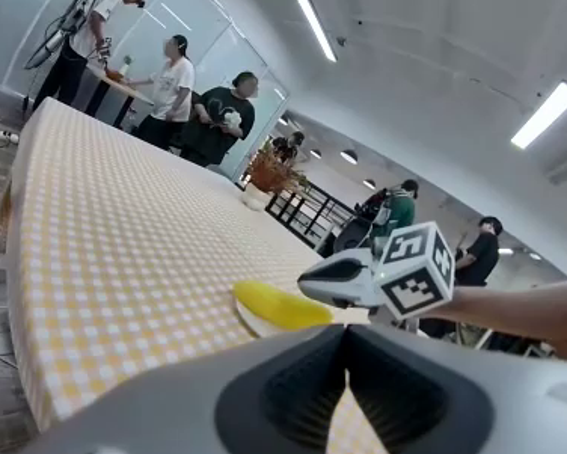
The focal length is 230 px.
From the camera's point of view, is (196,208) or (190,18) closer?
(196,208)

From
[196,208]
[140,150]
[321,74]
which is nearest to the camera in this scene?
[196,208]

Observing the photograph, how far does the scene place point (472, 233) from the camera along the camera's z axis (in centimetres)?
396.0

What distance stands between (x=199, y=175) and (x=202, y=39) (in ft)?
10.263

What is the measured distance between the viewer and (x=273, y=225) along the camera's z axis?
86.1cm

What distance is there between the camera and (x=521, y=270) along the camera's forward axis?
12.227 feet

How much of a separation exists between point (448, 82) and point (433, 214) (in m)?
3.020

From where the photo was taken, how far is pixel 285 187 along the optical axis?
88.9cm

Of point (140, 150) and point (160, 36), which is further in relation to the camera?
point (160, 36)

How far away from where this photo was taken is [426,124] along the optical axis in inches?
126.04

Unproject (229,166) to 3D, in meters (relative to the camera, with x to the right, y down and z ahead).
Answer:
(-1.097, -1.190, 4.547)

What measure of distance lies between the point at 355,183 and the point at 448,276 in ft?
17.493

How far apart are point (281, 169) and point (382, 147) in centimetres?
349.0

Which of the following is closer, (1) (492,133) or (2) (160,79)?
(2) (160,79)

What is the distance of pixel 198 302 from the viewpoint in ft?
0.975

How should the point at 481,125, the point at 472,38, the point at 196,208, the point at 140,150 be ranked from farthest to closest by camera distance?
1. the point at 481,125
2. the point at 472,38
3. the point at 140,150
4. the point at 196,208

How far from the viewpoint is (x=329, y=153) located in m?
5.570

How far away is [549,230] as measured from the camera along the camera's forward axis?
208.9cm

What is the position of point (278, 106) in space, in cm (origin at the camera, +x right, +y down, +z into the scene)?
(-18.9, -248.6, 440.4)

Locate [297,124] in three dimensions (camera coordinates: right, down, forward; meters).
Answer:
(0.305, -2.719, 5.714)

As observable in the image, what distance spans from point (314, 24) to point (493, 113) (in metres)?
3.115

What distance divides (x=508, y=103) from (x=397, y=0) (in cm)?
219.1

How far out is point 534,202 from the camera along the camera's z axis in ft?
7.345
